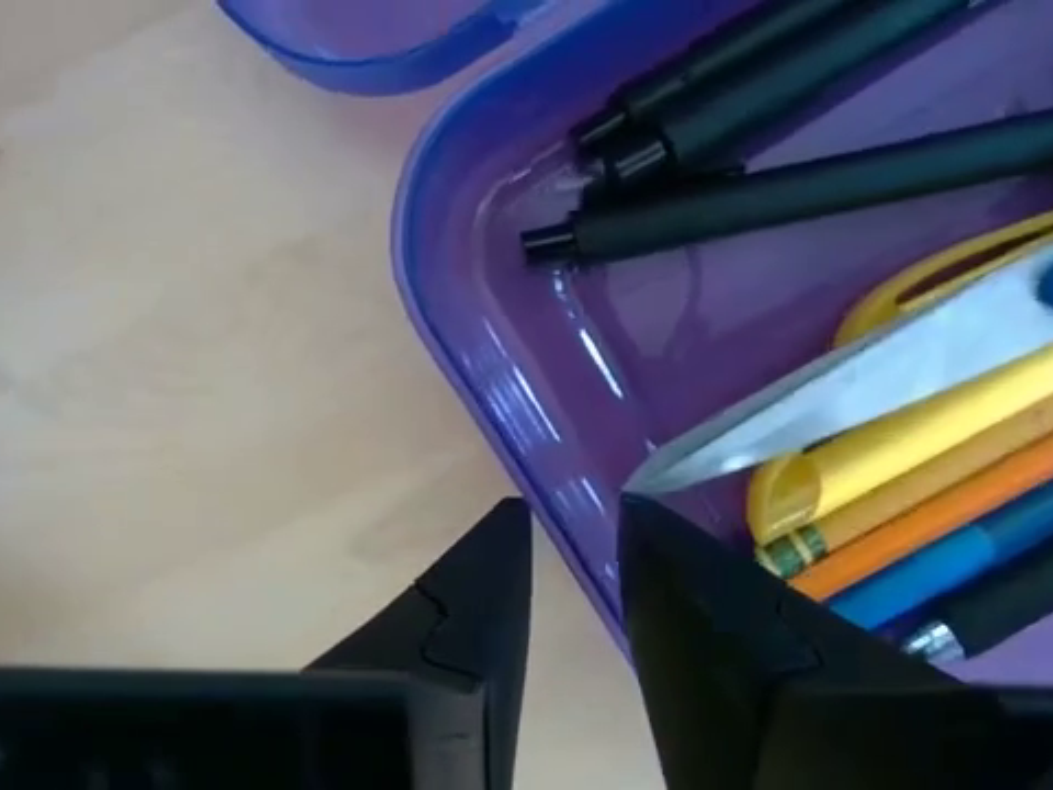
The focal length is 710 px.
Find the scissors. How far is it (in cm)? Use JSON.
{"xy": [1008, 310], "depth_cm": 11.7}
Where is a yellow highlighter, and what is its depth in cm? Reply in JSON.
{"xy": [812, 481], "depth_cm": 12.4}
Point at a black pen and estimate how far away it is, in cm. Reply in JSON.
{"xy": [694, 132], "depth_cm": 12.3}
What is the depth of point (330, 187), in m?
0.14
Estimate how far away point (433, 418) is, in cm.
14.4
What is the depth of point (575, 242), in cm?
12.9
